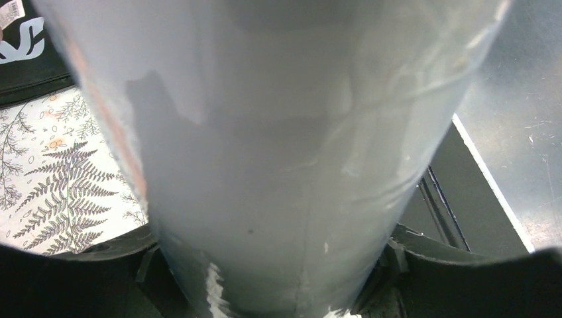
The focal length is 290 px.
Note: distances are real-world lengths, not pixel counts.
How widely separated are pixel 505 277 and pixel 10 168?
441 mm

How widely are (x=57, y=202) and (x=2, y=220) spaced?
5.2 cm

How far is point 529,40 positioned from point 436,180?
329 mm

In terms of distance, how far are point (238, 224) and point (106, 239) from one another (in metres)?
0.286

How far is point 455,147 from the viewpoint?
344 mm

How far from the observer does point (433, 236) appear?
0.291 metres

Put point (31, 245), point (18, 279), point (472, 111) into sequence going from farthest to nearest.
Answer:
point (472, 111)
point (31, 245)
point (18, 279)

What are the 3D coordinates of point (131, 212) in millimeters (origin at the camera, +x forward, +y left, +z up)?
(299, 159, -53)

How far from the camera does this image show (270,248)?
0.213ft

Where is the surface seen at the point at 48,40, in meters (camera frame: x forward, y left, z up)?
(0.407, 0.339, 0.175)

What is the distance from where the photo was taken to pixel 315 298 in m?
0.079

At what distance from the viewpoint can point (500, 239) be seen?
28.9 cm

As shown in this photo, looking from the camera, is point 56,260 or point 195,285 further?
point 195,285

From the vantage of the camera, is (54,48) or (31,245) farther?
(54,48)

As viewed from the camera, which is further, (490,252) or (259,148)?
(490,252)

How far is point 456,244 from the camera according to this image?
0.287 meters

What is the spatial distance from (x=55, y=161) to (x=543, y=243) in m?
0.539

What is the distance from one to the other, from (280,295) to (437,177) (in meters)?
0.306

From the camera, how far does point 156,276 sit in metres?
0.075

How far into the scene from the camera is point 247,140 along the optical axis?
0.176 ft

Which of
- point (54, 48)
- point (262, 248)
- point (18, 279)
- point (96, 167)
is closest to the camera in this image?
point (18, 279)

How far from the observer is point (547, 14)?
480 millimetres

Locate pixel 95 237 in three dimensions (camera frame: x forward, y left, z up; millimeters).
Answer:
(284, 189, -76)
